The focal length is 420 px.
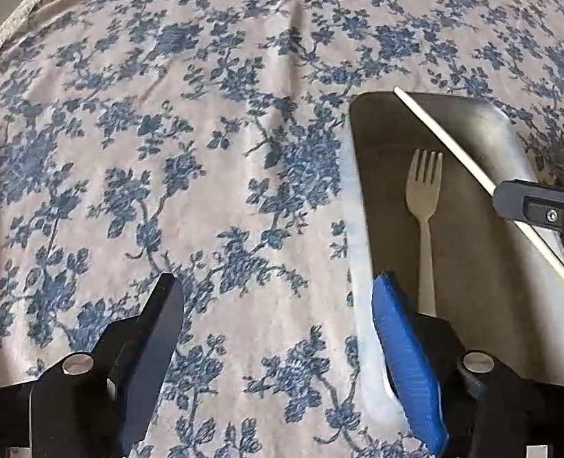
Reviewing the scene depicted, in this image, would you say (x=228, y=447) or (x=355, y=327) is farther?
(x=355, y=327)

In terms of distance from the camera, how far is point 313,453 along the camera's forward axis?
7.89 inches

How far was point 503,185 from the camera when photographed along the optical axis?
0.192 meters

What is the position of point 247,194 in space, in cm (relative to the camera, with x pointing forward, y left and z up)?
(28.7, 2.4, 2.3)

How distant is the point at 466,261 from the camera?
262 mm

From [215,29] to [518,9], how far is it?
431 mm

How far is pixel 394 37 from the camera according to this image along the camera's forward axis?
0.403m

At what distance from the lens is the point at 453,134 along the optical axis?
0.297m

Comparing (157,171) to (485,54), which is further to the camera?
(485,54)

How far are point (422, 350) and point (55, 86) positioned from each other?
39.4 cm

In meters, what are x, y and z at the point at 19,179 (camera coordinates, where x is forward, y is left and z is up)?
(0.287, 0.208, 0.033)

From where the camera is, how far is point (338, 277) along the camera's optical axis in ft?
0.844

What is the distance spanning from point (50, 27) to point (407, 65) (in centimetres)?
41.2

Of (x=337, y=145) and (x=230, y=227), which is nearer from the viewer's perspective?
(x=230, y=227)

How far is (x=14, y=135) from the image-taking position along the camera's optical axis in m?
0.313

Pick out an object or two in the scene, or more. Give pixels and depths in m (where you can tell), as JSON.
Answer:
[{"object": "pale chopstick", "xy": [444, 141]}, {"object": "grey metal tray", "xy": [547, 312], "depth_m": 0.220}, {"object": "pale plastic fork", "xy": [424, 203], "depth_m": 0.281}]

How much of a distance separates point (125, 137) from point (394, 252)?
0.723ft

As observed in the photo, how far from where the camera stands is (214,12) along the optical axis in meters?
0.418
